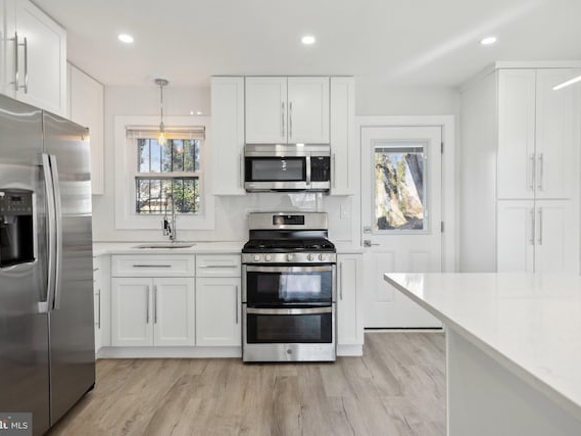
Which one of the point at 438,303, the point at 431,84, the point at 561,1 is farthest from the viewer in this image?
the point at 431,84

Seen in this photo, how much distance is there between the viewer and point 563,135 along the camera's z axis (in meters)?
3.14

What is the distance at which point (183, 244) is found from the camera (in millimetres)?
3622

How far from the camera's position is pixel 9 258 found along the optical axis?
5.65 ft

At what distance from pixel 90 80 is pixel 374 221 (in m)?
2.95

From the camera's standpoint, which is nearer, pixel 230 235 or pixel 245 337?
pixel 245 337

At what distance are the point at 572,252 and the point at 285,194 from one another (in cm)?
249

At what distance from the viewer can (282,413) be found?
2297 millimetres

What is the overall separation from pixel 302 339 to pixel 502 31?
264 cm

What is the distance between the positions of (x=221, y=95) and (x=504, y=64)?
2.36 metres

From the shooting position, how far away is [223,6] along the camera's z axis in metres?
2.25

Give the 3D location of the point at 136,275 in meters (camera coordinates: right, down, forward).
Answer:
(-1.26, 0.47, 3.12)

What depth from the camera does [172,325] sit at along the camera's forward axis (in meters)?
3.12

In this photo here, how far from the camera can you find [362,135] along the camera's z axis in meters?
3.80

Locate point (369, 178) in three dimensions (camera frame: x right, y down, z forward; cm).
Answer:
(78, -40, 381)

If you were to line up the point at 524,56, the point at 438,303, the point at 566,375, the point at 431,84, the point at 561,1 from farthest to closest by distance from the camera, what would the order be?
1. the point at 431,84
2. the point at 524,56
3. the point at 561,1
4. the point at 438,303
5. the point at 566,375

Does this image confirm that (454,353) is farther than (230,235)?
No

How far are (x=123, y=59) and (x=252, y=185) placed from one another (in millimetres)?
1430

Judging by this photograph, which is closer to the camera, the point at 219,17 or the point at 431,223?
the point at 219,17

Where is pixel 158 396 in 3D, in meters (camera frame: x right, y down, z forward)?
(-0.87, 1.18, 2.51)

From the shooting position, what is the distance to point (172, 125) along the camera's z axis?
147 inches

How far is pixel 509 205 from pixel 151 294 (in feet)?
9.91

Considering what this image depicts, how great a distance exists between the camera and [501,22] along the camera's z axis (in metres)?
2.48
